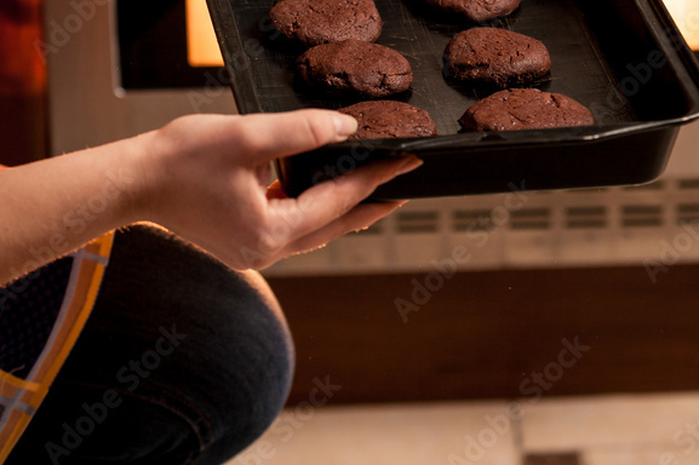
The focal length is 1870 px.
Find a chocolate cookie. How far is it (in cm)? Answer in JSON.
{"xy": [525, 112], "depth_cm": 92.4}
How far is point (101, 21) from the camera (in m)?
1.362
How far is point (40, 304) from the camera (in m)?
1.066
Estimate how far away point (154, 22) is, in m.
1.299
